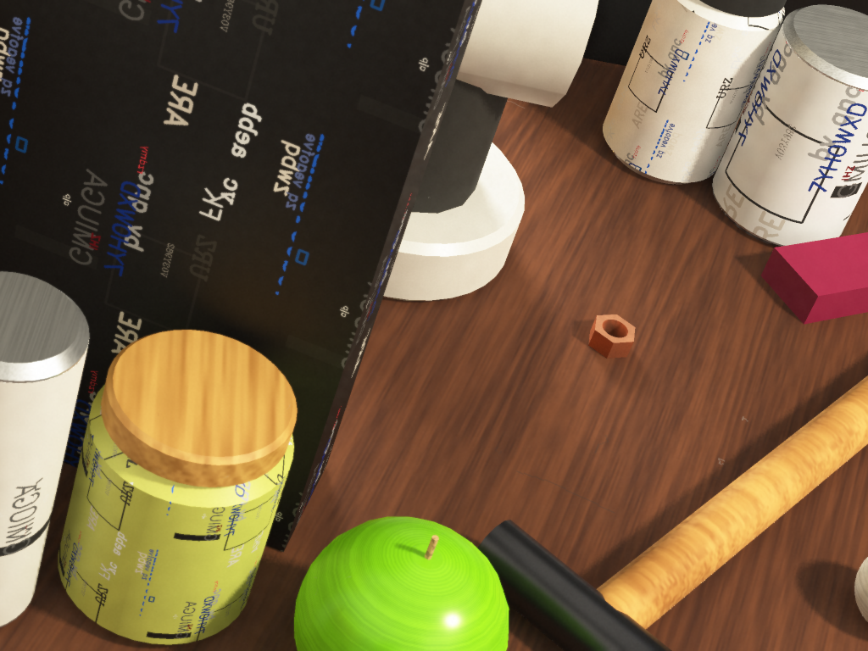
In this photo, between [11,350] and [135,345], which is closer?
[11,350]

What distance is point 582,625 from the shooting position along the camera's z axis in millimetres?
788

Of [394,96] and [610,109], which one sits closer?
[394,96]

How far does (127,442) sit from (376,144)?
0.438 ft

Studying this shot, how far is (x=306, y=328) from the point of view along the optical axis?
2.413 feet

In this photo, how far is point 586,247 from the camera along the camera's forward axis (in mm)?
1017

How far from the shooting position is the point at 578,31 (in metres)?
0.868

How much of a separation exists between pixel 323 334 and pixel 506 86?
204 millimetres

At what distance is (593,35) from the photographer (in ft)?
3.759

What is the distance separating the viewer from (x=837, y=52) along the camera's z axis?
39.69 inches

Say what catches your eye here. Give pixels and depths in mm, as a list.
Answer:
- nut [611,336]: 951 mm

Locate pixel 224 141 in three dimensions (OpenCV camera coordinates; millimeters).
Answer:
(-72, -63, 698)

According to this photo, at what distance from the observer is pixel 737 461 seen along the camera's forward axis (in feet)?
3.029

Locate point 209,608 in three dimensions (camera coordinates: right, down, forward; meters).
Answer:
(-0.082, 0.103, 0.741)

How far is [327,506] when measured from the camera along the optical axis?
0.831 metres

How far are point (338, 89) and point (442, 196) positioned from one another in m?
0.267

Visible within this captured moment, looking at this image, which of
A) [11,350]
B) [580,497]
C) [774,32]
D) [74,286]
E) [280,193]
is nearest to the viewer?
[11,350]

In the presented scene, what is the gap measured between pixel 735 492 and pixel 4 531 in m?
0.325
